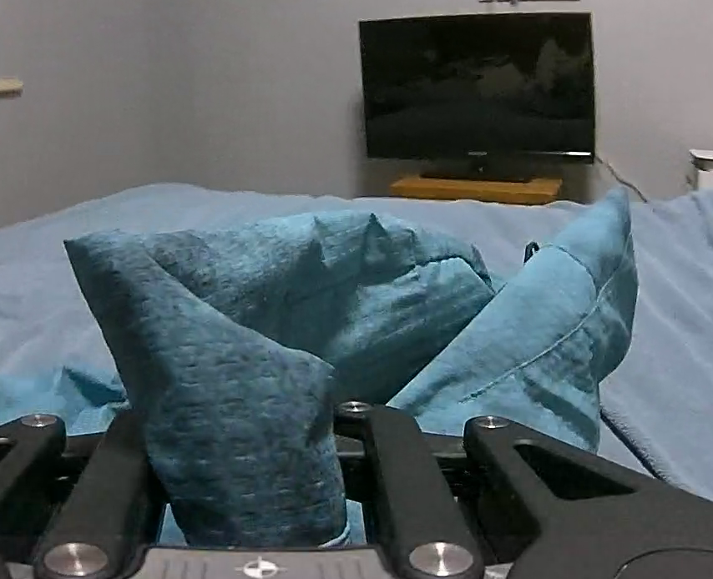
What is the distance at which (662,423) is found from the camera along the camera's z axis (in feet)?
1.544

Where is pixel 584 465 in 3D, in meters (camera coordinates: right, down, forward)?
(0.033, 0.025, 0.083)

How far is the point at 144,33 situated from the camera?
99.58 inches

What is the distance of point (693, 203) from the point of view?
101.5cm

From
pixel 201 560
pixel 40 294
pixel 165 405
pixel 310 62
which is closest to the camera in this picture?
pixel 201 560

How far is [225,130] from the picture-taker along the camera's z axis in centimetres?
246.8

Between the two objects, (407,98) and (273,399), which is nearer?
(273,399)

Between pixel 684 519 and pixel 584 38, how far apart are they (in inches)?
75.19

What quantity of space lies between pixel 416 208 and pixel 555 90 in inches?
36.53

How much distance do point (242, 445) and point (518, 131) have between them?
192.3 cm

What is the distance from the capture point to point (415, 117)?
6.479 ft

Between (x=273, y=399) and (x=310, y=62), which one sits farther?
(x=310, y=62)

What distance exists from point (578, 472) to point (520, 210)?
1.071 metres

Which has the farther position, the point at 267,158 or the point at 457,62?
the point at 267,158

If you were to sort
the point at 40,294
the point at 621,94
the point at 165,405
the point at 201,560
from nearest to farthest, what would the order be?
1. the point at 201,560
2. the point at 165,405
3. the point at 40,294
4. the point at 621,94

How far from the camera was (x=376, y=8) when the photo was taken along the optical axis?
209.2 cm

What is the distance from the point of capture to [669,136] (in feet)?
5.777

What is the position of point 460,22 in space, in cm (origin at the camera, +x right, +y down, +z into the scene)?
(34.6, -81.5, 181.6)

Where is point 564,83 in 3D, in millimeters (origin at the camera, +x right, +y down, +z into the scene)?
(648, -599, 1757)

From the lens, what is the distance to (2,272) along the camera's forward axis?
0.828m

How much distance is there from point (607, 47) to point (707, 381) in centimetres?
160.0

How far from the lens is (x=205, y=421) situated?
0.269 ft

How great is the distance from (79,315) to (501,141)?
4.950 feet
